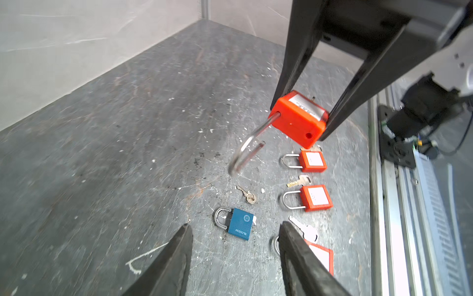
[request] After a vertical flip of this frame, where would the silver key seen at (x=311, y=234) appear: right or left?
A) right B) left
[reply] A
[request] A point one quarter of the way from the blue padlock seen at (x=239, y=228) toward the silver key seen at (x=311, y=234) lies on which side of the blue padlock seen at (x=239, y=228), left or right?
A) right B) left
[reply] A
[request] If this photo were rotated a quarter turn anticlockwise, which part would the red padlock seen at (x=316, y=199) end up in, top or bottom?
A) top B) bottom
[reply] A
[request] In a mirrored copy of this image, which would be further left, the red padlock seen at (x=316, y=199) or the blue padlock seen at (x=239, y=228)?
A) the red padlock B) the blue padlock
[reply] A
